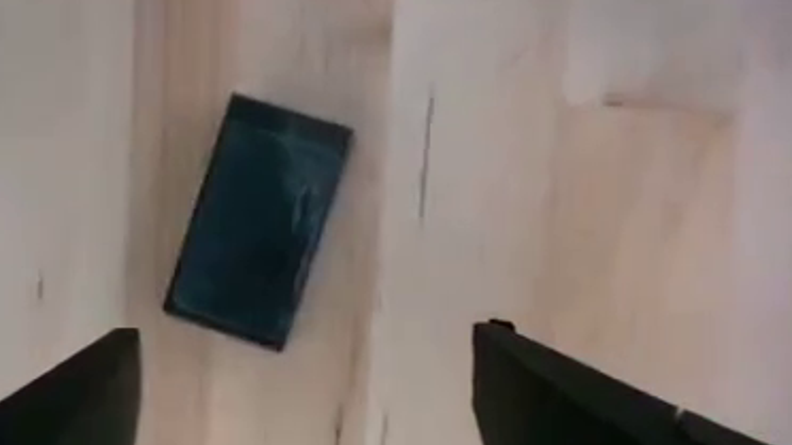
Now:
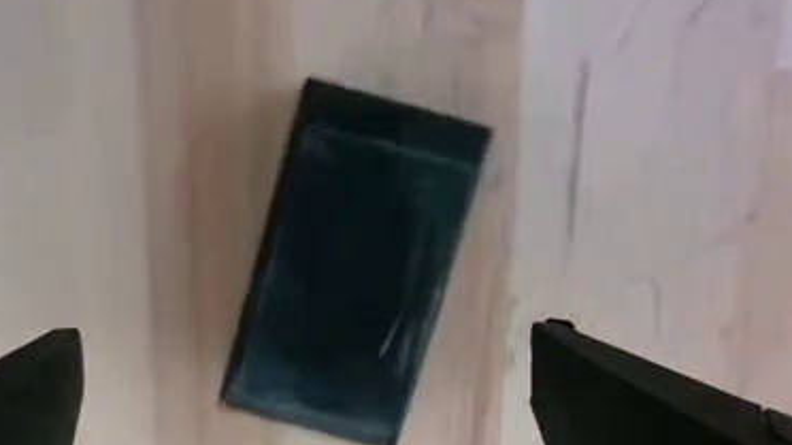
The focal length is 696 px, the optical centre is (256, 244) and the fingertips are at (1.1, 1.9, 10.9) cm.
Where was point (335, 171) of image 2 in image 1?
[249, 155]
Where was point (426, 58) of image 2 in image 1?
[326, 85]
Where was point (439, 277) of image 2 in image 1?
[315, 226]
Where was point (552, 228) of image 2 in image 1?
[409, 214]
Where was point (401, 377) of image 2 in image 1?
[288, 298]
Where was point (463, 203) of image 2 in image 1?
[335, 181]
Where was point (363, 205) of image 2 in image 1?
[265, 176]
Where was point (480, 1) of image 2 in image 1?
[362, 46]
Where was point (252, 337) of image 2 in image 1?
[187, 265]
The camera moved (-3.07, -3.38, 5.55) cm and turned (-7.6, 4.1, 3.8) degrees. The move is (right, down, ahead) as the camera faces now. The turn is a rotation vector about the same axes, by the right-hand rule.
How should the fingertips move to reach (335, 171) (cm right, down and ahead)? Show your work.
In image 1: (249, 155)
Lens distortion: small
Corrected for the turn = (249, 155) rotated by (7.6, -4.1, -3.8) degrees = (189, 61)
Disparity in x = 189 - 335 = -146 px
Pixels from centre = 189 - 256 = -67 px
Depth = (focal length * move right - pixels from centre * move ahead) / disparity = (696 * (-3.07) - (-67) * 5.55) / (-146) = (-2136.72 - (-371.85)) / (-146) = -1764.87 / (-146) = 12.1 cm
Right of the camera = (x - centre x) * depth / focal length = (335 - 256) * 12.1 / 696 = 1.4 cm
Down from the camera = (y - centre y) * depth / focal length = (171 - 244) * 12.1 / 696 = -1.3 cm
From the fingertips = (right, down, depth) - fingertips = (1.4, -1.3, 12.1) - (1.1, 1.9, 10.9) = (0.3, -3.2, 1.2) cm
Would closing now pinch that exact spot? no
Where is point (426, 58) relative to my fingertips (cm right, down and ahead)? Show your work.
In image 1: (326, 85)
Lens distortion: small
Corrected for the turn = (326, 85) rotated by (7.6, -4.1, -3.8) degrees = (264, -18)
Disparity in x = 264 - 426 = -162 px
Pixels from centre = 264 - 256 = 8 px
Depth = (focal length * move right - pixels from centre * move ahead) / disparity = (696 * (-3.07) - 8 * 5.55) / (-162) = (-2136.72 - 44.4) / (-162) = -2181.12 / (-162) = 13.5 cm
Right of the camera = (x - centre x) * depth / focal length = (426 - 256) * 13.5 / 696 = 3.3 cm
Down from the camera = (y - centre y) * depth / focal length = (58 - 244) * 13.5 / 696 = -3.6 cm
From the fingertips = (right, down, depth) - fingertips = (3.3, -3.6, 13.5) - (1.1, 1.9, 10.9) = (2.2, -5.5, 2.6) cm
Would closing now pinch that exact spot? no
